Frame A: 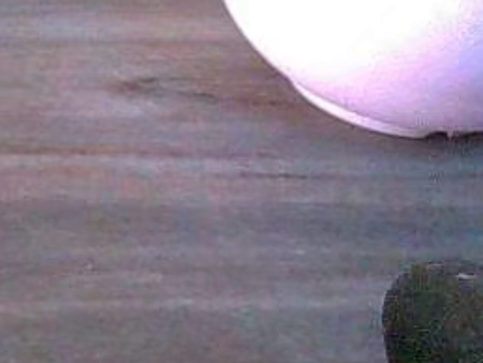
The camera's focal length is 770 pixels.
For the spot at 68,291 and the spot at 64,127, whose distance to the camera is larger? The spot at 64,127.
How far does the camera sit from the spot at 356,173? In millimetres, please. 215 mm.
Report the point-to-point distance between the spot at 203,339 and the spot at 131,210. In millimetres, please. 43 mm.
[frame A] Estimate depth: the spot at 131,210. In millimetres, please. 186 mm.
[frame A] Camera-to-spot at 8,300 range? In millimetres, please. 155 mm.
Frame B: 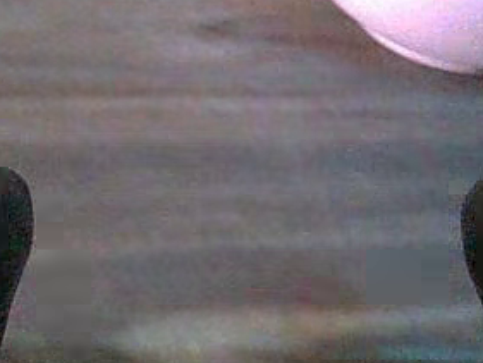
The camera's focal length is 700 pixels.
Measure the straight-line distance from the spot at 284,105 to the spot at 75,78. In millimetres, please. 61 mm.
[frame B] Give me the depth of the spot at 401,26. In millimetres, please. 196 mm.
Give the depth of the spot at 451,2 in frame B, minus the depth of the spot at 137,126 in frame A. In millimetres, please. -38 mm.
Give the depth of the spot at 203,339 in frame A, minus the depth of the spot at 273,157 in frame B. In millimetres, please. -27 mm.
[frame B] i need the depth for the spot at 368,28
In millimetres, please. 213 mm.
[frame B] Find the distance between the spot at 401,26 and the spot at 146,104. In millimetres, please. 74 mm.
